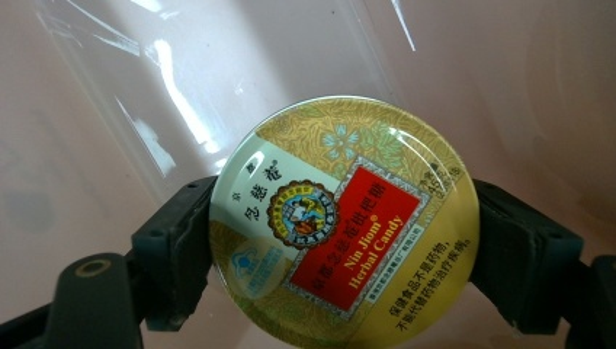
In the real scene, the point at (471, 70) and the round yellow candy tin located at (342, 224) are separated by 132 mm, point to point.
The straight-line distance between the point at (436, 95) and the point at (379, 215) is 115 mm.
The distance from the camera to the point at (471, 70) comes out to 159 mm.
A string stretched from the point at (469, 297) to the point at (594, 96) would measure 125 mm.
